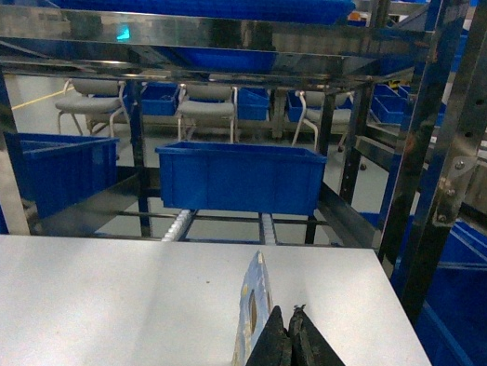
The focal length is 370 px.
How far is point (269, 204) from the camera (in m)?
1.072
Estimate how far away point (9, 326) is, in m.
0.459
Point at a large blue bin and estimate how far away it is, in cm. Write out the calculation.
Location: (205, 176)
Endpoints: (159, 173), (321, 182)
Size in pixels = √((321 − 159)² + (182 − 173)²) = 162 px
Real size ≈ 45.6 cm
Depth = focal length × real size / size in pixels = 370 × 45.6 / 162 = 104.1 cm
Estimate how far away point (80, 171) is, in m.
1.072
